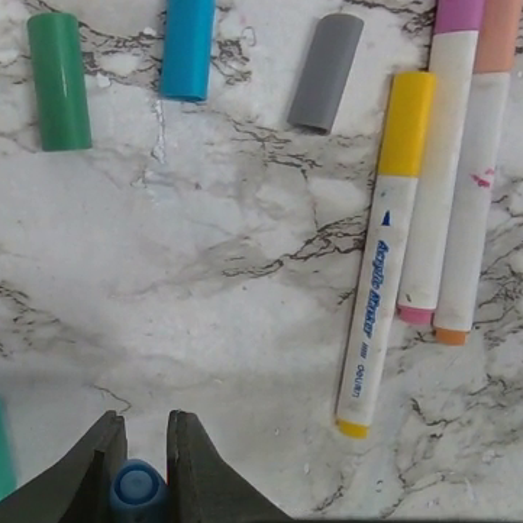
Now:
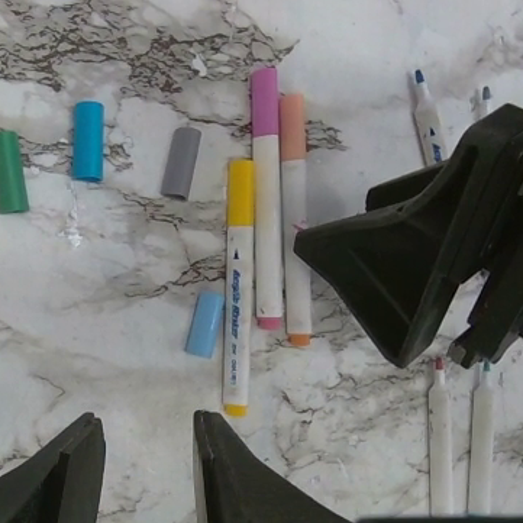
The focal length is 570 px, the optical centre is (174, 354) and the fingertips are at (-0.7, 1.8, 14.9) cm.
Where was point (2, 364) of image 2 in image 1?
[46, 371]
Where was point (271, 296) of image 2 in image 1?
[427, 280]
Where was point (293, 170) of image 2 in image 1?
[486, 89]
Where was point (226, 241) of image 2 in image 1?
[373, 195]
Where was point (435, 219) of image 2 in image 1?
out of view
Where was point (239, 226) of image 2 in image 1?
[397, 177]
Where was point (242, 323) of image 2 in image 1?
[381, 318]
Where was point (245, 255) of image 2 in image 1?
[400, 221]
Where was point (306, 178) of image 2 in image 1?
[505, 104]
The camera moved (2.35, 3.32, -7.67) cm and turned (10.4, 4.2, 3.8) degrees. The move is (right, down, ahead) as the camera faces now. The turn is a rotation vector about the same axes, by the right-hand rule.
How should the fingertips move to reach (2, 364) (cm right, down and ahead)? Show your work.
Match in image 1: (46, 371)
Lens distortion: small
Without the rotation = (46, 371) rotated by (-10.4, -4.2, -3.8) degrees = (3, 488)
Disparity in y = 488 - 364 = 124 px
Pixels from centre = 488 - 354 = 134 px
Depth = (focal length * move down - pixels from centre * move ahead) / disparity = (570 * 3.32 - 134 * (-7.67)) / 124 = (1892.4 - (-1027.78)) / 124 = 2920.18 / 124 = 23.5 cm
Right of the camera = (x - centre x) * depth / focal length = (2 - 174) * 23.5 / 570 = -7.1 cm
Down from the camera = (y - centre y) * depth / focal length = (364 - 354) * 23.5 / 570 = 0.4 cm
Offset = (right, down, depth) - fingertips = (-7.1, 0.4, 23.5) - (-0.7, 1.8, 14.9) = (-6.4, -1.4, 8.6) cm
If I closed now, would that point be between the fingertips? no
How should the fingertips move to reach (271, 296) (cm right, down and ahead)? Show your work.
Match in image 1: (427, 280)
Lens distortion: small
Without the rotation = (427, 280) rotated by (-10.4, -4.2, -3.8) degrees = (375, 370)
Disparity in x = 375 - 271 = 104 px
Pixels from centre = 375 - 174 = 201 px
Depth = (focal length * move right - pixels from centre * move ahead) / disparity = (570 * 2.35 - 201 * (-7.67)) / 104 = (1339.5 - (-1541.67)) / 104 = 2881.17 / 104 = 27.7 cm
Right of the camera = (x - centre x) * depth / focal length = (271 - 174) * 27.7 / 570 = 4.7 cm
Down from the camera = (y - centre y) * depth / focal length = (296 - 354) * 27.7 / 570 = -2.8 cm
Offset = (right, down, depth) - fingertips = (4.7, -2.8, 27.7) - (-0.7, 1.8, 14.9) = (5.4, -4.6, 12.8) cm
If I closed now, would that point be between the fingertips? no
